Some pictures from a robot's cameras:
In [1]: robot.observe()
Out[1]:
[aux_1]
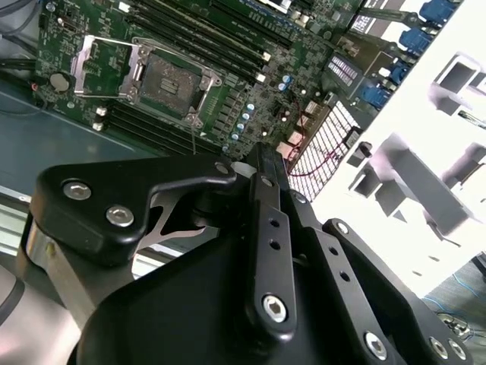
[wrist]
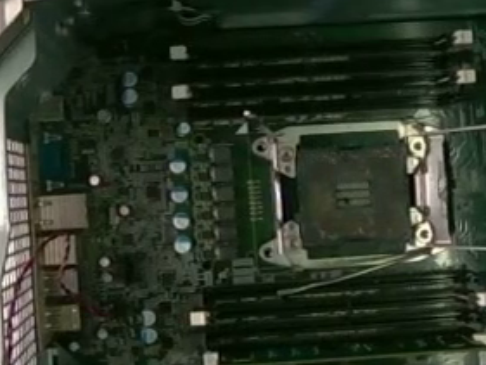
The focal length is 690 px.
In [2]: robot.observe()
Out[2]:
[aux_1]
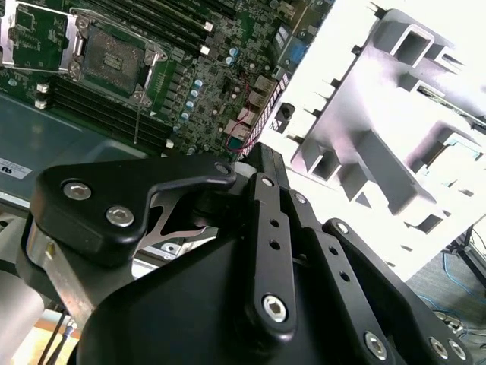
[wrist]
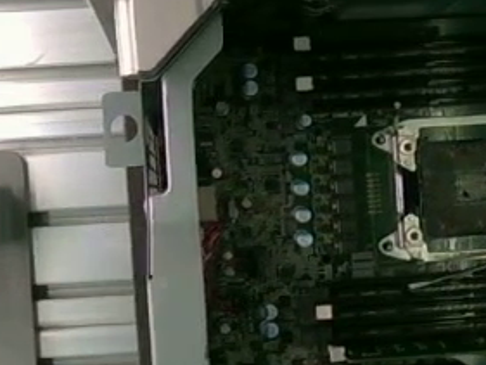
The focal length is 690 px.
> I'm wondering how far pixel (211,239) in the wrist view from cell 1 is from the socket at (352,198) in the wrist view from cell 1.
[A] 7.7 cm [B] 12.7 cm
[A]
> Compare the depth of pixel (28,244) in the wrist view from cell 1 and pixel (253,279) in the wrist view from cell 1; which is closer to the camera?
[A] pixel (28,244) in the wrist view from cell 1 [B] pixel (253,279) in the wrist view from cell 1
[A]
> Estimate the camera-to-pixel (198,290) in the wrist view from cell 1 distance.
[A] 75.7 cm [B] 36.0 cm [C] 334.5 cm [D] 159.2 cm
[B]
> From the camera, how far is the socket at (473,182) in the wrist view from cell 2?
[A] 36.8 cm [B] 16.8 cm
[A]
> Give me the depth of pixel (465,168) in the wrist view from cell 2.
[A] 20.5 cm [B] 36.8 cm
[B]
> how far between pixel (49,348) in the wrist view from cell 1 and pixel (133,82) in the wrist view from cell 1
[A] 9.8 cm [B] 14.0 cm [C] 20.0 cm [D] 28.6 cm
[B]
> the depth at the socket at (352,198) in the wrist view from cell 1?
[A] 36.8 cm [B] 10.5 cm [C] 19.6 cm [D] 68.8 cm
[A]
